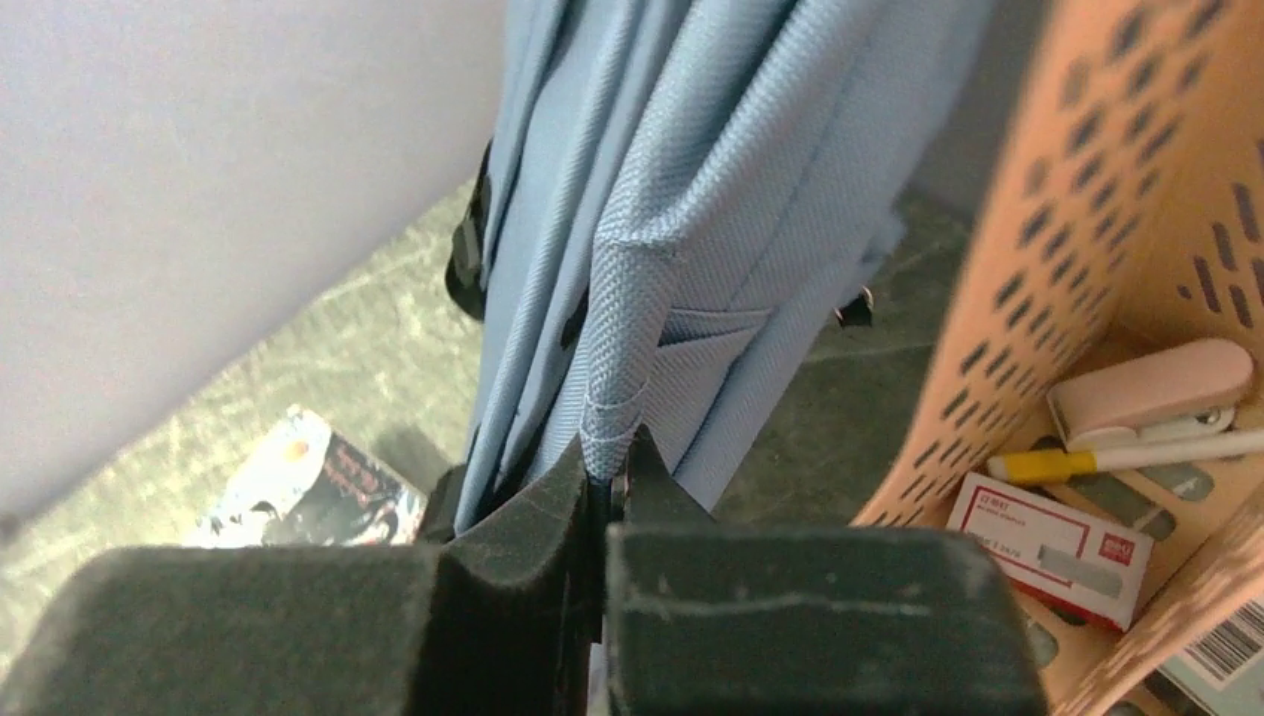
If the pink stapler were pushed a little toward the right edge of the frame, would it get farther from the centre?
yes
Which half of the frame is the worse place to drop a tool that must not touch the pink stapler, left or right?
right
